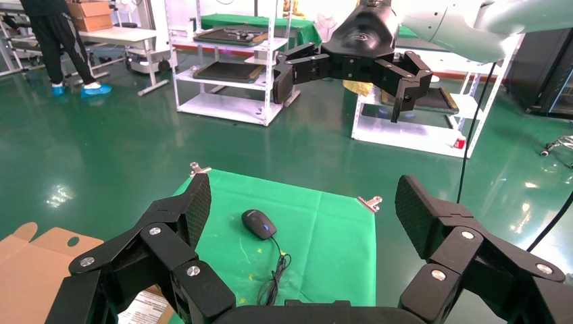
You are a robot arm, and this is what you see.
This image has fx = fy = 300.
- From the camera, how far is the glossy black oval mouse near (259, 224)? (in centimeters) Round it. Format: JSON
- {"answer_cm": 72}
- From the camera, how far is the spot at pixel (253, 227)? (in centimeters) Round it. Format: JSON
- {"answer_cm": 72}
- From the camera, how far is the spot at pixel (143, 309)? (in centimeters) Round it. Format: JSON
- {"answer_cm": 57}
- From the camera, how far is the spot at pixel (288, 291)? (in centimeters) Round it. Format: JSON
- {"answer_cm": 61}
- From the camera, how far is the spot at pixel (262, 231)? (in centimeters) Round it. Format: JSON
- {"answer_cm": 71}
